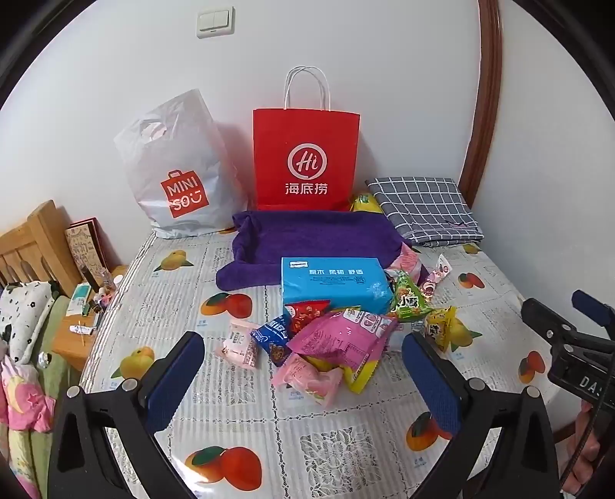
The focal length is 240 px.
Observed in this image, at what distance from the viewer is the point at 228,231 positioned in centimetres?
52.1

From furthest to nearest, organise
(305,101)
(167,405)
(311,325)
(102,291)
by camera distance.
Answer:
(102,291) > (305,101) > (311,325) > (167,405)

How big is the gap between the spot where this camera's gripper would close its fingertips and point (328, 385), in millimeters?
146

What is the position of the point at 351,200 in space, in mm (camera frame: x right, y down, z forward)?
(124, -172, 591)

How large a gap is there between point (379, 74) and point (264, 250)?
0.53m

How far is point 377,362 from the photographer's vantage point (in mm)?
257

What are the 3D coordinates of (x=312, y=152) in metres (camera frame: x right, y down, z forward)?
(0.019, -0.242, 0.459)

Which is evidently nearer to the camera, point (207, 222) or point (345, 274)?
point (345, 274)

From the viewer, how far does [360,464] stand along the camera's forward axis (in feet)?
0.58

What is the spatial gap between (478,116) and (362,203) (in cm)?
53.8

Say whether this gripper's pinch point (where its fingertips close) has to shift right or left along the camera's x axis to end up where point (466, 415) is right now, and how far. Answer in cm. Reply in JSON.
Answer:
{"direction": "right", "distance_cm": 5.3}

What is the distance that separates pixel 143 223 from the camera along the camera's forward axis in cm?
60.0

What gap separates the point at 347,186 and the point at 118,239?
733 mm

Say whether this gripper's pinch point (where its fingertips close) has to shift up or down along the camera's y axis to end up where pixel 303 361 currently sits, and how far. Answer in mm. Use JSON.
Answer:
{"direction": "down", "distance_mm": 78}

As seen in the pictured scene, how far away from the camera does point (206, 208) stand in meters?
0.46

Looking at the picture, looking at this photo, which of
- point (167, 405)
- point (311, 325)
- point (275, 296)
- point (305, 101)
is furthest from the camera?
point (305, 101)

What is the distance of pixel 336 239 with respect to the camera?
50.9cm

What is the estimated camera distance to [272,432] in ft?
0.68

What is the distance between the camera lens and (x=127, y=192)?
52.6cm

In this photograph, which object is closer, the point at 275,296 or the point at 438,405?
the point at 438,405

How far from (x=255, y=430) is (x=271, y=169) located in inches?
18.46

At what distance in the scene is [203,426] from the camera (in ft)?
0.66

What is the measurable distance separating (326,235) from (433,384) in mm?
460

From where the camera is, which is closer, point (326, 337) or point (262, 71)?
point (326, 337)

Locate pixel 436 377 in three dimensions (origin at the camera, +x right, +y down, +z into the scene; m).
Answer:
(0.051, 0.042, 0.073)

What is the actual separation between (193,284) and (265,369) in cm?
20.5

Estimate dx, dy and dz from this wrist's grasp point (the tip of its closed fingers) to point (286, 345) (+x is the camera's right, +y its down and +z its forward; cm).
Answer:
(-2.1, 6.5, 15.6)
